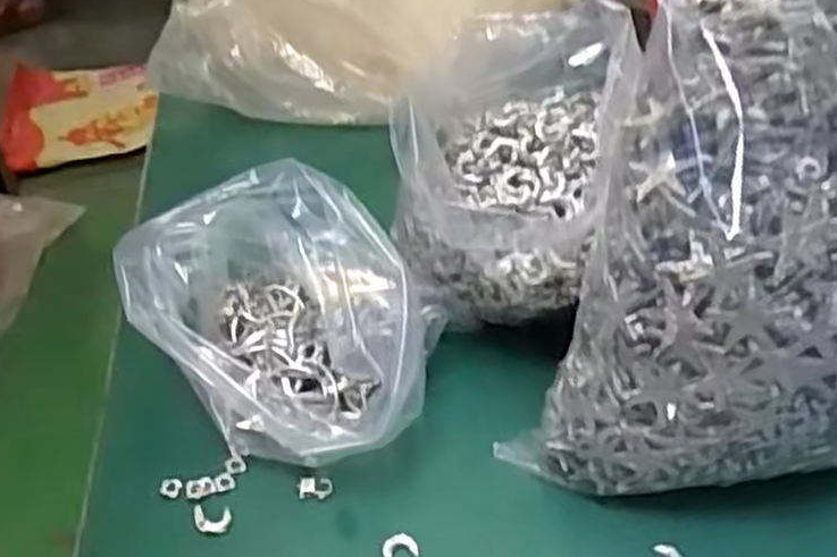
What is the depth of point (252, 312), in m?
0.40
